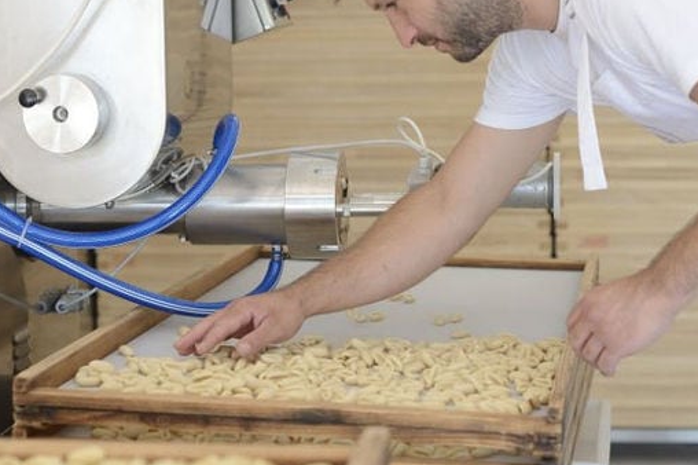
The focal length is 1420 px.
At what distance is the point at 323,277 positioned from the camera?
2063 mm

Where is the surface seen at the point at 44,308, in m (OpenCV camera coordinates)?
(-0.45, 0.11, 2.12)

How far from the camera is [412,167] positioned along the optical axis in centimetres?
386

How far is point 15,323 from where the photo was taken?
6.70ft

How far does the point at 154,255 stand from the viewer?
403 cm

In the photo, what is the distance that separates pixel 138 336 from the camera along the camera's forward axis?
2.10 m

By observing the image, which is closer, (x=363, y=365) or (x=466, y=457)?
(x=466, y=457)

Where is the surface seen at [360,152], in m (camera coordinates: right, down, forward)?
(0.03, -0.22, 3.87)

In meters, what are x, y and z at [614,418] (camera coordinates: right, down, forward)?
(0.74, 0.52, 3.96)

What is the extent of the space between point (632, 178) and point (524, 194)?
63.2 inches

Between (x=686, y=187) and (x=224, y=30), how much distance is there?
2.06 meters

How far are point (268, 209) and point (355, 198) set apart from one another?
0.83ft

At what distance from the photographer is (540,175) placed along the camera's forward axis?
7.61ft

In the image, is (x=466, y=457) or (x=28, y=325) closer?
(x=466, y=457)

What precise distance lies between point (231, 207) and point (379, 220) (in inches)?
10.4

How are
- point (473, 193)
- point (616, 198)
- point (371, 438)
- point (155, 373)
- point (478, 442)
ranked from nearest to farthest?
point (371, 438)
point (478, 442)
point (155, 373)
point (473, 193)
point (616, 198)

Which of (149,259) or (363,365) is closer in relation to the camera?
(363,365)

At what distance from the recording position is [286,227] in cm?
208

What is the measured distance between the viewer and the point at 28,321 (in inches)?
82.0

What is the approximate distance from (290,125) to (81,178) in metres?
2.05

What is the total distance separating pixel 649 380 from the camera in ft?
12.8

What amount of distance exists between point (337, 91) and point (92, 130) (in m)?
2.09

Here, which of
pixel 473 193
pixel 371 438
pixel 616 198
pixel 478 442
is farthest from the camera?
pixel 616 198
